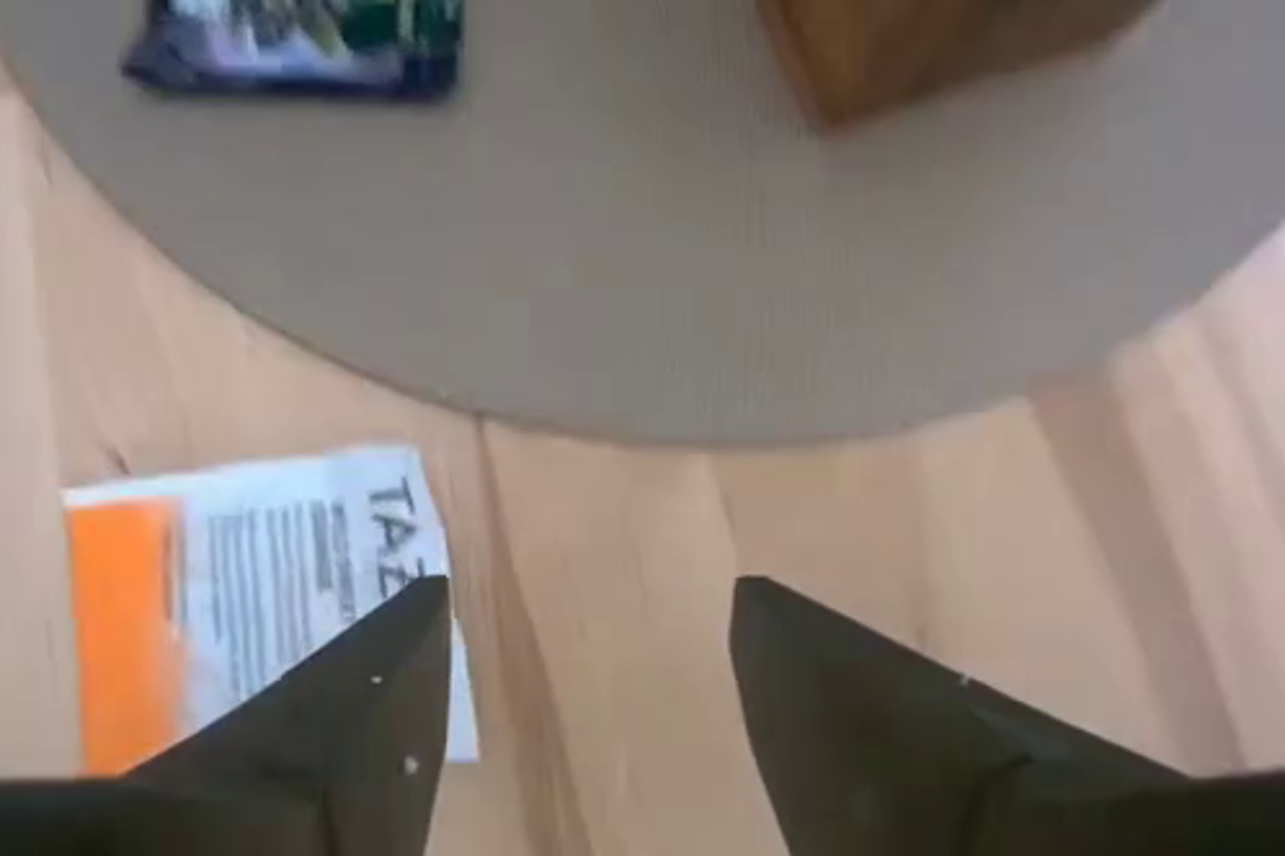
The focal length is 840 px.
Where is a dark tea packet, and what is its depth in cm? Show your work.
Pixel: (223, 47)
Edges: (135, 48), (458, 48)
Size in the image = 458 - 135 = 323 px
Physical size ≈ 7.4 cm
Depth = focal length × physical size / size in the image = 840 × 7.4 / 323 = 19.2 cm
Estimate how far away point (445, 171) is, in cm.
19.2
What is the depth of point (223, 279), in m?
0.19
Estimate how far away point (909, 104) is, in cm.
19.4
